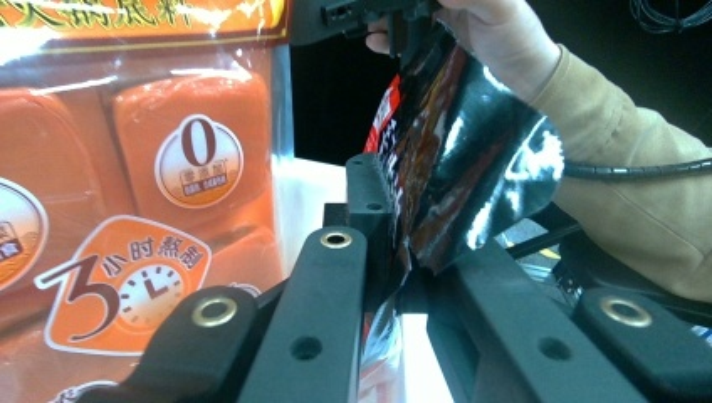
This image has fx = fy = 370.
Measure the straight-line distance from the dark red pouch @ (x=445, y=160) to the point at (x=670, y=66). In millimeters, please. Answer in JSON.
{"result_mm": 1224}
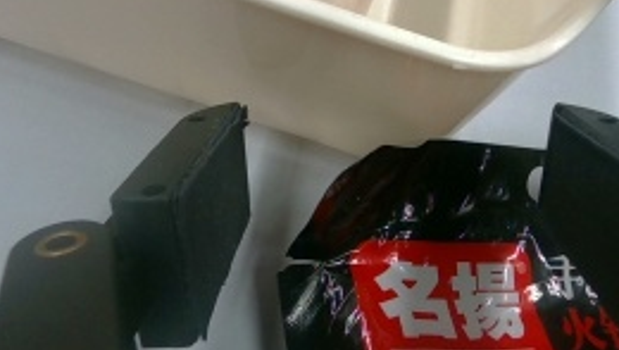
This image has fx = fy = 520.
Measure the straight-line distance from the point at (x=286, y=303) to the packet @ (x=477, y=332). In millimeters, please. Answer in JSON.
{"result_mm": 38}
